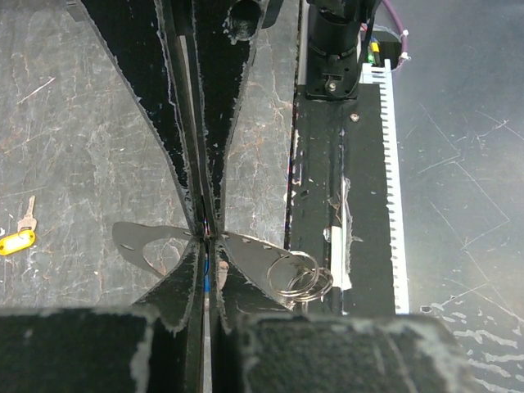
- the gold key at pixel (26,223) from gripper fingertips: 0.377 metres
